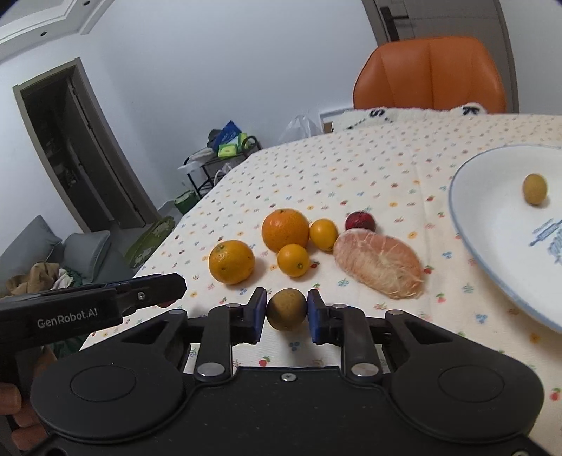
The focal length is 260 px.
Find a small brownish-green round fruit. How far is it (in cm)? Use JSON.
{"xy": [285, 310], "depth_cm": 12.3}
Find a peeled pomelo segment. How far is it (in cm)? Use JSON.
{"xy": [379, 262], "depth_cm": 16.7}
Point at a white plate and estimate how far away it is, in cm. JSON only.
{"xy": [514, 239], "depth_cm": 13.9}
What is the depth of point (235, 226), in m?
0.30
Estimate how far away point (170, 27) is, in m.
1.40
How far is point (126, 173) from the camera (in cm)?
226.8
